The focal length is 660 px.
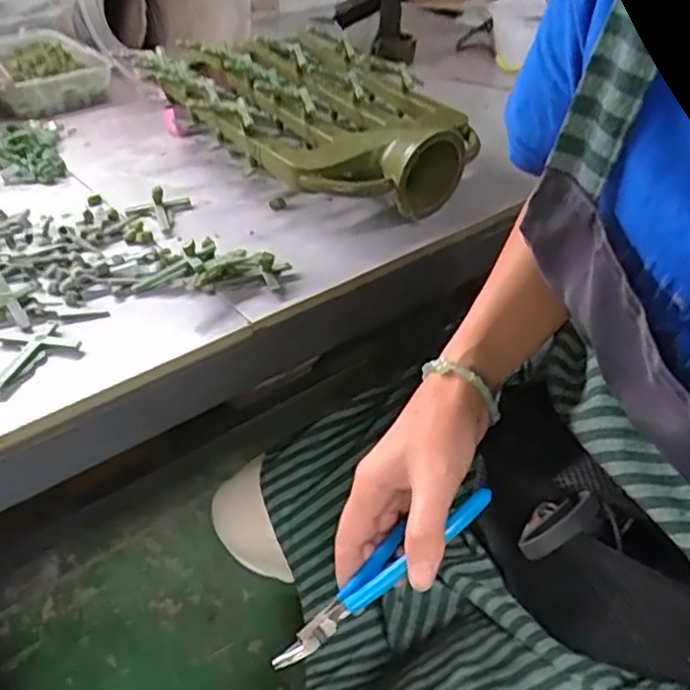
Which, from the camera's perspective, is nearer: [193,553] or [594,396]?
[594,396]

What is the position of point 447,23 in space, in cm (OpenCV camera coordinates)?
(18.0, -56.9, 117.5)

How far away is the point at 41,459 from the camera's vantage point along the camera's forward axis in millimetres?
421

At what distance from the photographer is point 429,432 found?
391 mm

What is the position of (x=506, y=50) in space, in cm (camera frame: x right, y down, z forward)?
(22.8, -41.7, 94.0)

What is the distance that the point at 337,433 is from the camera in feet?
2.175

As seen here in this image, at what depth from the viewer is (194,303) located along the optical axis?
0.505 m

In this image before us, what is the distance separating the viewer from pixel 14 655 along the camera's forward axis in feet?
3.421

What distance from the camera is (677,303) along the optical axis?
284 mm

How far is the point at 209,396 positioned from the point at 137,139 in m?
0.434

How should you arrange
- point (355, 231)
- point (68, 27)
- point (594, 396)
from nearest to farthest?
point (594, 396), point (355, 231), point (68, 27)

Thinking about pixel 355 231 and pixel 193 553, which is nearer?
pixel 355 231

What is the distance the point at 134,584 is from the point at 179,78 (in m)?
0.872

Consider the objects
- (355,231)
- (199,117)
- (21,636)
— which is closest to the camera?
(355,231)

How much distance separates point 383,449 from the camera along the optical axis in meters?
0.408

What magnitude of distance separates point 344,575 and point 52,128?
678 mm

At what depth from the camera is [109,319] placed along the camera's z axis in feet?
1.609

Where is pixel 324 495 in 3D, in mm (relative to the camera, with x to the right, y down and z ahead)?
(-19, 144, 634)

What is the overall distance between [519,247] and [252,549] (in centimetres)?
44.9

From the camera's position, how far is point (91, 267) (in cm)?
52.3

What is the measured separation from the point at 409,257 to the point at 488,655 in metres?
0.305

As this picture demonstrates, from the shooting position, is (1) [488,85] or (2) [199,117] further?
(1) [488,85]

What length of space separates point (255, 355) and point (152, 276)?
106 millimetres
